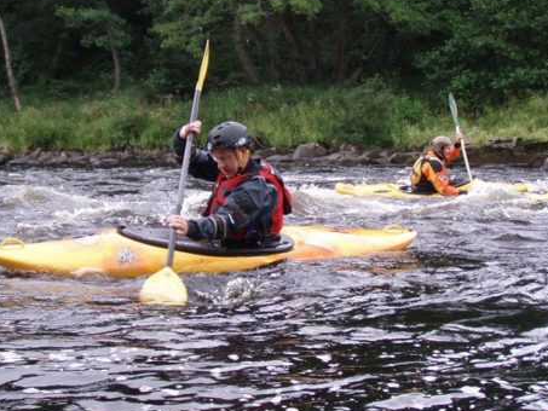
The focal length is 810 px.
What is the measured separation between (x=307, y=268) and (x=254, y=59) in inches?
920

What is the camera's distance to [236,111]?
22.7 m

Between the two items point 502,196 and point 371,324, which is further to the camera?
point 502,196

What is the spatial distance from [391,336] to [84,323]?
61.1 inches

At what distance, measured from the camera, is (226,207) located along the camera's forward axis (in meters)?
5.27

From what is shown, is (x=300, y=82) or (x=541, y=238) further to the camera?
(x=300, y=82)

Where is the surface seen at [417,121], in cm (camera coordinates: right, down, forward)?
(361, -211, 2064)

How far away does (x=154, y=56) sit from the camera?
28600 mm

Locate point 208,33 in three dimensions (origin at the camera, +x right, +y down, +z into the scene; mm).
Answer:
(-2030, -5340, 25082)

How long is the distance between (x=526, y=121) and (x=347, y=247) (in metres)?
14.5

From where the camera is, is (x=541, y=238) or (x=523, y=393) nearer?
(x=523, y=393)

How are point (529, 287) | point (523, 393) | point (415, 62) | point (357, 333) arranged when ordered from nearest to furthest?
point (523, 393), point (357, 333), point (529, 287), point (415, 62)

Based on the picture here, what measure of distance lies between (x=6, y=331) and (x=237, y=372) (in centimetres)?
130

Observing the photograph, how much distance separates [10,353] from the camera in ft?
11.5

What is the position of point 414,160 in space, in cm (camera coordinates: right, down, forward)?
(299, -97, 1753)

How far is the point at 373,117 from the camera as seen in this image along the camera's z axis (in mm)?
19470

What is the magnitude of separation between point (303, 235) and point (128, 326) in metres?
2.36

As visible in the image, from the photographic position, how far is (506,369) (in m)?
3.41

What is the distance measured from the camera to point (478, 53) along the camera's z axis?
22935 millimetres

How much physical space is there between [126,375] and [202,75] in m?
4.55

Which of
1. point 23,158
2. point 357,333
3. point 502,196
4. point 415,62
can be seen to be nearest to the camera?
point 357,333

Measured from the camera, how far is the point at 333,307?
14.8 feet

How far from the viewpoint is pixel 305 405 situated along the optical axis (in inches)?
116
